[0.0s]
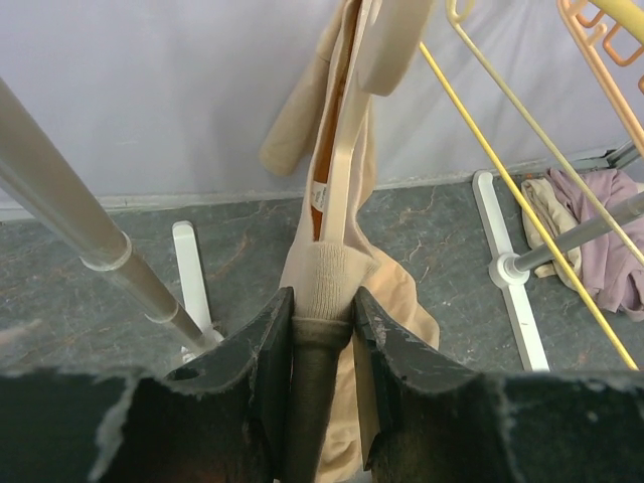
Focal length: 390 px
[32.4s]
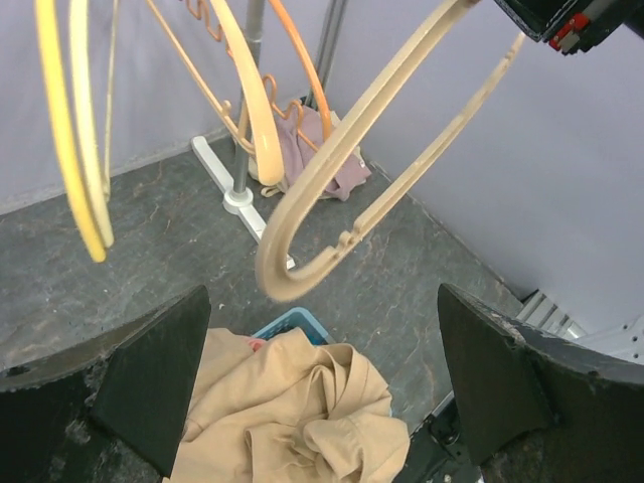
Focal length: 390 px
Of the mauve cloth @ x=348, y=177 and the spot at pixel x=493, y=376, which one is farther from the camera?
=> That would be the mauve cloth @ x=348, y=177.
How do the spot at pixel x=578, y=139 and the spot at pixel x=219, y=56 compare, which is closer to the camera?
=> The spot at pixel x=578, y=139 sits closer.
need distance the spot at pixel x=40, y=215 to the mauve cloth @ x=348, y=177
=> They're about 0.580 metres apart.
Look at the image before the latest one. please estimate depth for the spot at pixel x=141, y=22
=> The depth is 0.340 metres.
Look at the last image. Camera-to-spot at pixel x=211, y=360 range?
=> 0.456 metres, roughly.
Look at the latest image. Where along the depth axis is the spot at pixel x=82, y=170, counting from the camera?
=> I'd estimate 0.260 metres.
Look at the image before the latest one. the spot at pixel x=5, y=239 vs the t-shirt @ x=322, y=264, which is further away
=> That would be the spot at pixel x=5, y=239.
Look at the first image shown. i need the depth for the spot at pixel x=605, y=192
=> Looks like 0.696 metres.
